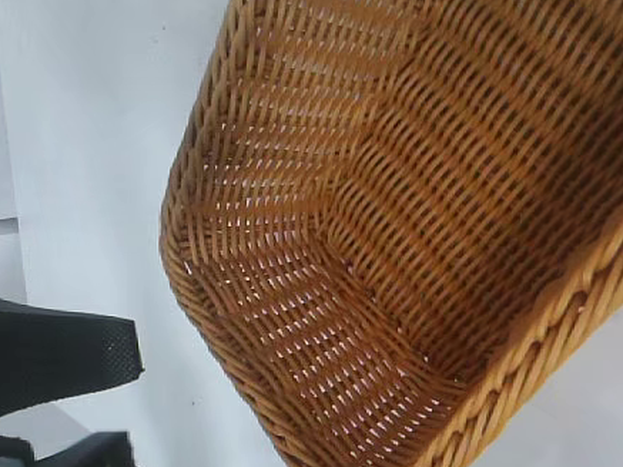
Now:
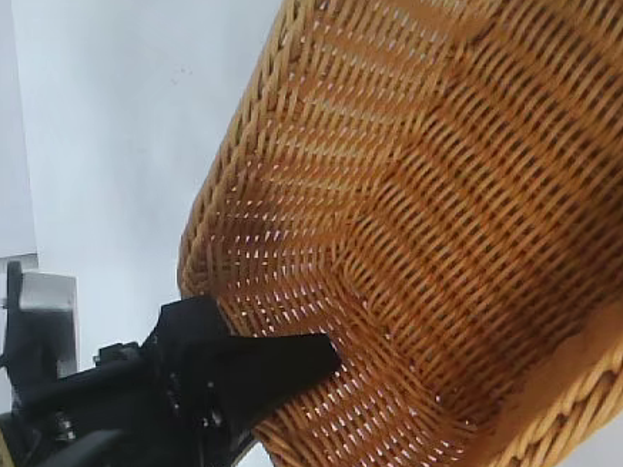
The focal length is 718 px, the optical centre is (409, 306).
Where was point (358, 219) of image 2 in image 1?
[339, 184]
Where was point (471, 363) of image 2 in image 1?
[455, 318]
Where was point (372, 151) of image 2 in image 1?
[347, 111]
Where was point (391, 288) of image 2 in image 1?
[374, 250]
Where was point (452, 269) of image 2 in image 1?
[433, 225]
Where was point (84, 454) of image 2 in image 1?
on the gripper
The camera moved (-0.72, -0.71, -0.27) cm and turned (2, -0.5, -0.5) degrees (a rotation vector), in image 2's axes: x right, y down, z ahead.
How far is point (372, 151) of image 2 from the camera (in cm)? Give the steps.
In image 1: (347, 111)
Lens distortion: small
Without the rotation = (347, 111) rotated by (-2, 0.5, 0.5) degrees = (355, 137)
Disparity in x = 355 − 372 = -17 px
Pixels from centre = 355 − 409 = -54 px
Depth = (focal length × move right − pixels from centre × move ahead) / disparity = (718 × (-0.72) − (-54) × (-0.27)) / (-17) = (-516.96 − 14.58) / (-17) = -531.54 / (-17) = 31.3 cm
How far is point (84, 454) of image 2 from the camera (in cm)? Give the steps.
In image 1: it moves with the camera, so can't triangulate
Estimated depth ≈ 10.4 cm
